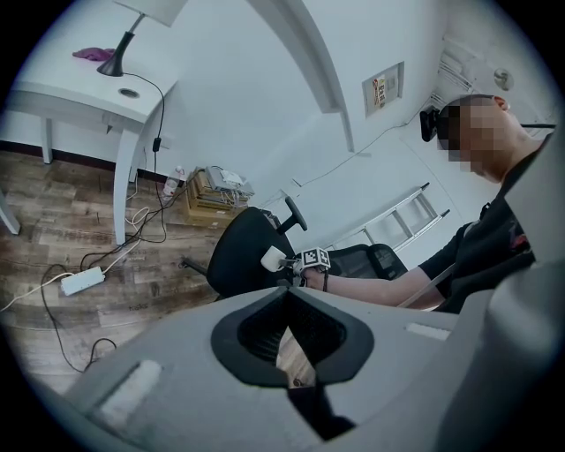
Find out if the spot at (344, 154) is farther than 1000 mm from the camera Yes
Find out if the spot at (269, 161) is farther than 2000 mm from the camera No
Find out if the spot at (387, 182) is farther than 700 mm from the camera Yes
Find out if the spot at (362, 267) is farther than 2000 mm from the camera No
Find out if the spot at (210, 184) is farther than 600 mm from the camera Yes
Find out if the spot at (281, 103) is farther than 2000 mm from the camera No
